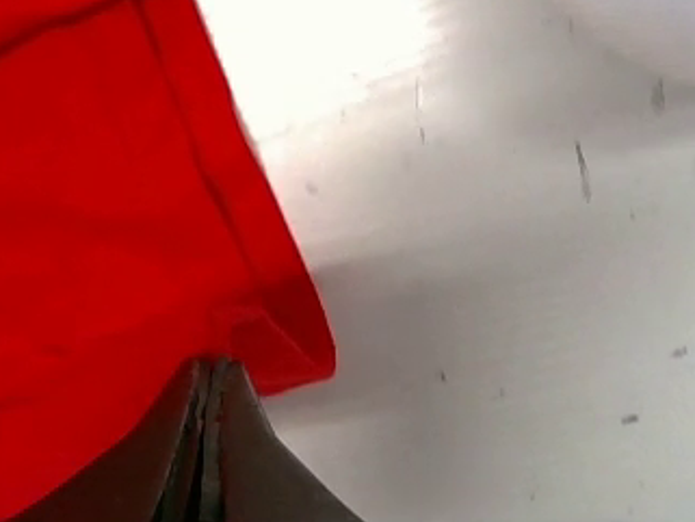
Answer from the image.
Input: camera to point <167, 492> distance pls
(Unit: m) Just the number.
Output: 0.086
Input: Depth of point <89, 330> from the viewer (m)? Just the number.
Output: 0.235
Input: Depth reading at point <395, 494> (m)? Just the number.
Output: 0.243
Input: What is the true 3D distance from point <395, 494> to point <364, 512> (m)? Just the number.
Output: 0.010
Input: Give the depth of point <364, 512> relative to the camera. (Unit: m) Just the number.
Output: 0.245
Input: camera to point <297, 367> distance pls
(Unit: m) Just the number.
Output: 0.233
